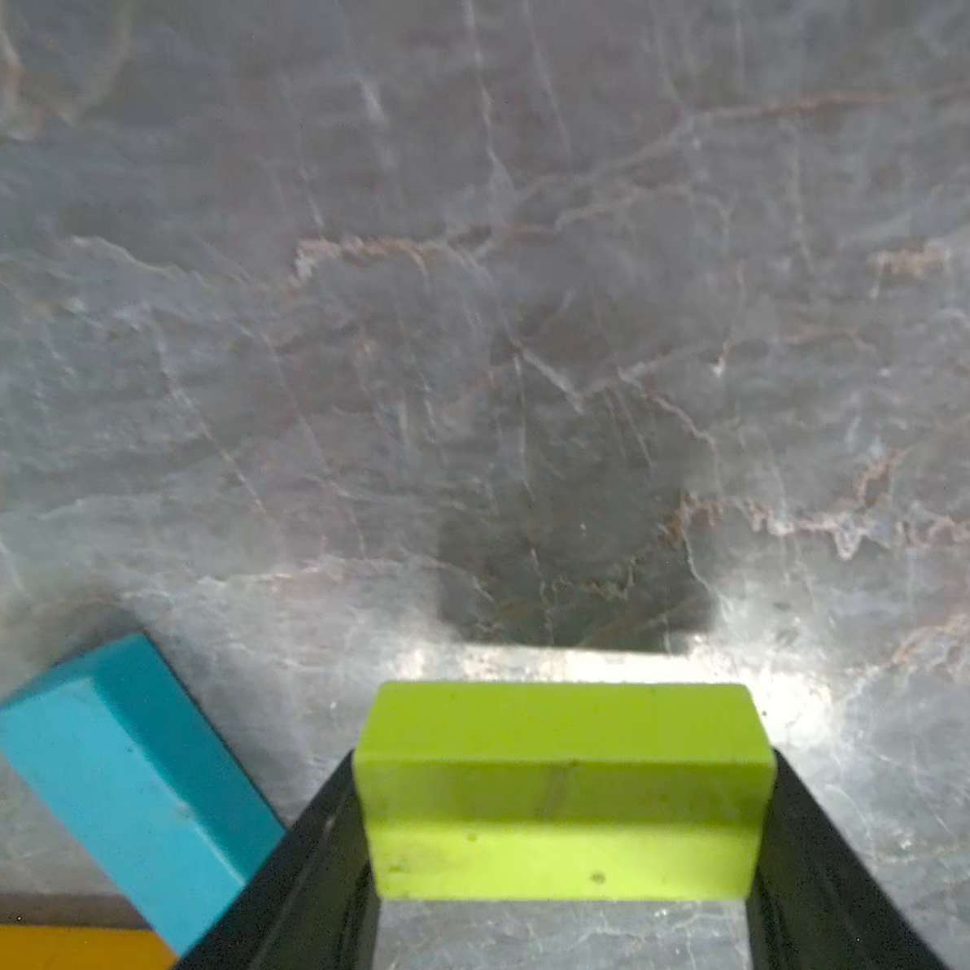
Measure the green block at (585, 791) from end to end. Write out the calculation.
Real span ≈ 6.1 cm
Edge pixels: (357, 791), (770, 791)
Apparent span = 770 - 357 = 413 px
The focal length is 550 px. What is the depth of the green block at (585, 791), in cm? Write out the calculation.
Depth = focal length × real span / apparent span = 550 × 6.1 / 413 = 8.1 cm
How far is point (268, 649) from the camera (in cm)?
11.8
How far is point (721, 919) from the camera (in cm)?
13.8
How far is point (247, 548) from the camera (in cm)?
11.1
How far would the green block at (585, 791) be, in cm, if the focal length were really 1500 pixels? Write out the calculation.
Depth = focal length × real span / apparent span = 1500 × 6.1 / 413 = 22.2 cm
